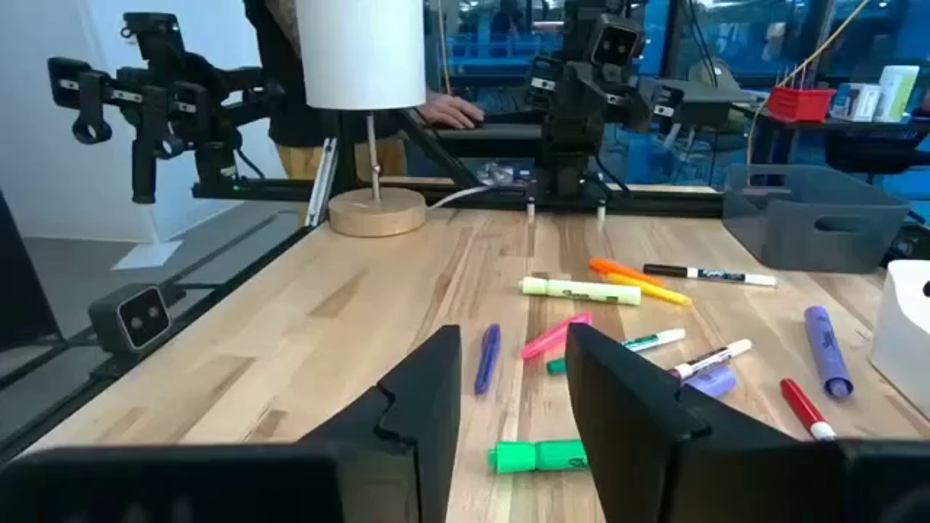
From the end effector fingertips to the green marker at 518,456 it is 7.8 inches.
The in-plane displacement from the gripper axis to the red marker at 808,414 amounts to 8.6 inches right and 6.0 inches down.
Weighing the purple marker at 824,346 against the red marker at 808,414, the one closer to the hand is the red marker.
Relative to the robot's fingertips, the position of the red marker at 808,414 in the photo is lower.
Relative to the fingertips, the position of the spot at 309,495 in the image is lower.
